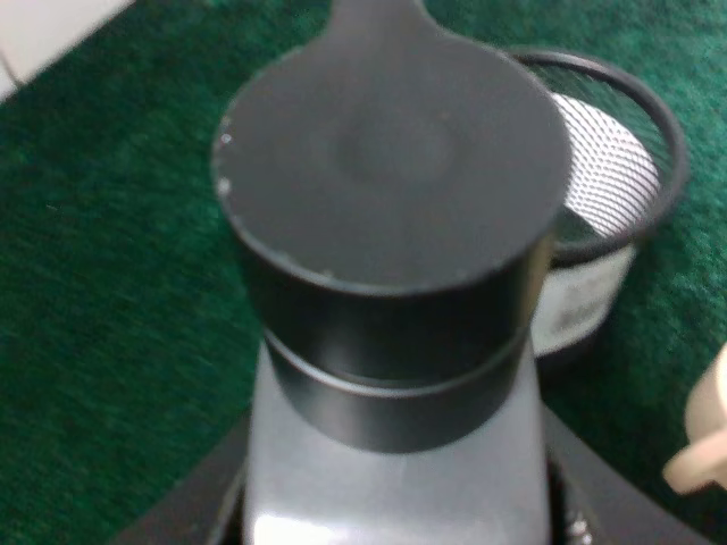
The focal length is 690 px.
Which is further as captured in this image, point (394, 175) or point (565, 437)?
point (565, 437)

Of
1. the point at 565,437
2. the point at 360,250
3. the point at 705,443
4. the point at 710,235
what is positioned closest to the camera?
the point at 360,250

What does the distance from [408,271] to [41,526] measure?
21.4cm

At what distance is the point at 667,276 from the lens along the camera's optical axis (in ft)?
0.940

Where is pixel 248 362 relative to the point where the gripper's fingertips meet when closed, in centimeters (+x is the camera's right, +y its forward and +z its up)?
(-5.1, 14.9, -0.5)

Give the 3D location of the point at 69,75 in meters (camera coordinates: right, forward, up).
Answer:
(-0.174, 0.405, 0.116)

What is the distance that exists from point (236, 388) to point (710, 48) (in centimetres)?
32.9

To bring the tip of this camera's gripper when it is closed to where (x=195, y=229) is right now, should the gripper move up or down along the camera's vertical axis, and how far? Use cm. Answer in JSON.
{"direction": "up", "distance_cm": 5.1}

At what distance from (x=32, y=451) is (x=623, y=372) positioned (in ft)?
0.707

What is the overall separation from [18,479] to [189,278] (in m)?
0.100

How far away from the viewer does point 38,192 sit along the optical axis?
0.338 metres

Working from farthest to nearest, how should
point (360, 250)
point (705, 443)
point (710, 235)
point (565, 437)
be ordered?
point (710, 235)
point (705, 443)
point (565, 437)
point (360, 250)

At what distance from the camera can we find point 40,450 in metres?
0.248

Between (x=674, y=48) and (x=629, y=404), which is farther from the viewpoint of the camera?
(x=674, y=48)

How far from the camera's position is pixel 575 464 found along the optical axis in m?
0.105

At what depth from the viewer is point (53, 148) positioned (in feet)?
1.182

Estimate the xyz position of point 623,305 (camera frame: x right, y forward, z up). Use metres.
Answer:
(0.102, 0.278, -0.012)

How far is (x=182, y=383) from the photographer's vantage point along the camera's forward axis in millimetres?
268

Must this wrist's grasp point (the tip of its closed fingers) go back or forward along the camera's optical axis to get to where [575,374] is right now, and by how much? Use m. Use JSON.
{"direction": "forward", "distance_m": 0.134}

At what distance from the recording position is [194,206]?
1.077 ft

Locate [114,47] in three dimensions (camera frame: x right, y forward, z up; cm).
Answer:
(-15.5, 42.4, 13.9)

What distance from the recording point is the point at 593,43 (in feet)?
1.322

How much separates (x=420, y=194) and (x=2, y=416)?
239 mm

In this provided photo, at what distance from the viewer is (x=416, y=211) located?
7.3cm

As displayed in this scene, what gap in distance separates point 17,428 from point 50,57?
0.254m

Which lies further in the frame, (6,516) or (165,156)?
(165,156)

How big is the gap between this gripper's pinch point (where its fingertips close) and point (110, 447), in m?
0.161
